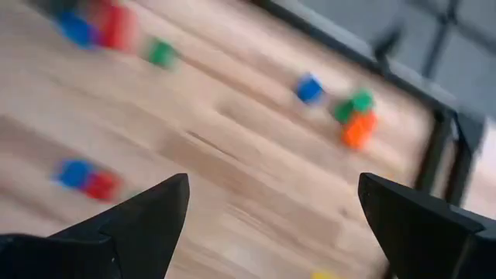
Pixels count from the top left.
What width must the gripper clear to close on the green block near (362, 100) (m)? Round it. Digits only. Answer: 0.03
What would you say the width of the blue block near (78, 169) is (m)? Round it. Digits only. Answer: 0.03
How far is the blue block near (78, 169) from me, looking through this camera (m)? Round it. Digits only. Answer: 0.31
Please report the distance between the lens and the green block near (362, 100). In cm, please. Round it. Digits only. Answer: 35
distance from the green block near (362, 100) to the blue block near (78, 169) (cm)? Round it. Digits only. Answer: 38
